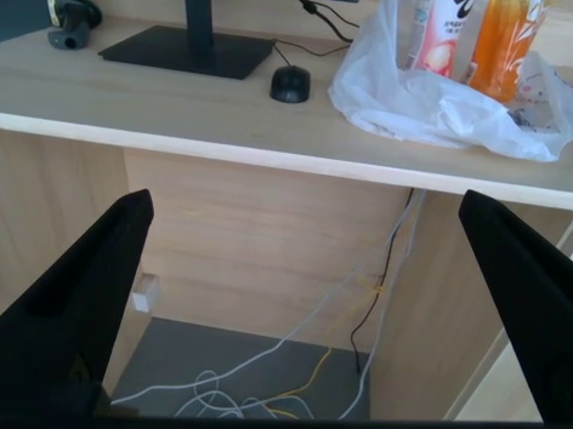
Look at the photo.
(1) Suppose I rotate this shot 90° counterclockwise to make it portrait. Will the bottle at (516, 11) sit lower or higher in the frame than the black computer mouse?
A. lower
B. higher
Solution: B. higher
(2) In the camera view, does sliding the black computer mouse away from the bottle at (516, 11) mean moving it left or right?
A. left
B. right
Solution: A. left
(3) Sorting the black computer mouse and the bottle at (516, 11) by pixel row counted from the top, smallest first, which ends up first in the list: the bottle at (516, 11) or the black computer mouse?
A. the black computer mouse
B. the bottle
Solution: B. the bottle
(4) Would a gripper nudging the translucent white plastic shopping bag at (408, 106) straight to the image's vertical midline push it left or right?
A. right
B. left
Solution: B. left
